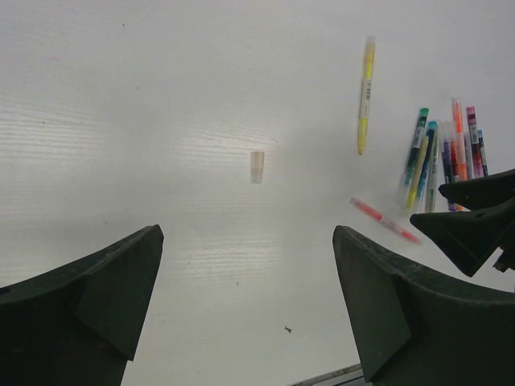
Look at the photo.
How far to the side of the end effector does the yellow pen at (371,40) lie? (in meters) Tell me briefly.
That's 0.144 meters right.
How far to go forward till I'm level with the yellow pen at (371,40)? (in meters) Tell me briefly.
0.309 meters along the approach axis.
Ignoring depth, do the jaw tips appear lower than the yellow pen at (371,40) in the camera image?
Yes.
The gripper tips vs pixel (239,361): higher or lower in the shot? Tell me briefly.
The gripper tips are higher in the shot.
